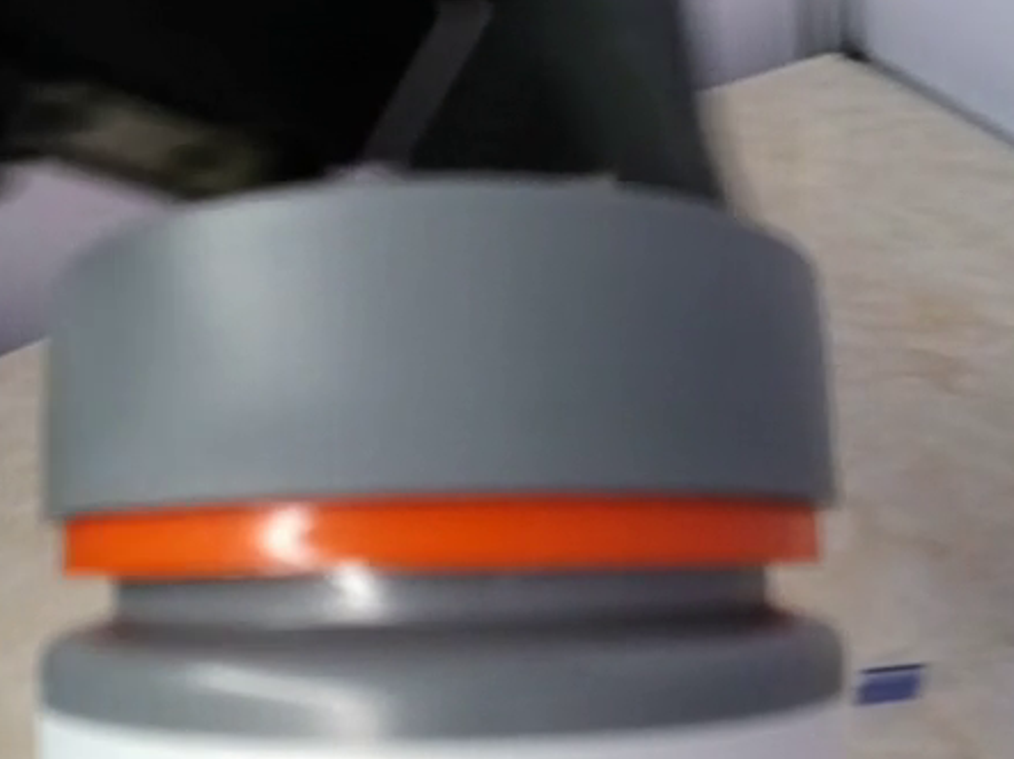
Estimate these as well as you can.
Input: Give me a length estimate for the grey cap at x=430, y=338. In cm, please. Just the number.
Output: 4.4
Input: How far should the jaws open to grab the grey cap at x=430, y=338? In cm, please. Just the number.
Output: 1.5
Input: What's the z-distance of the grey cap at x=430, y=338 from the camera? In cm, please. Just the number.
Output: 5.2
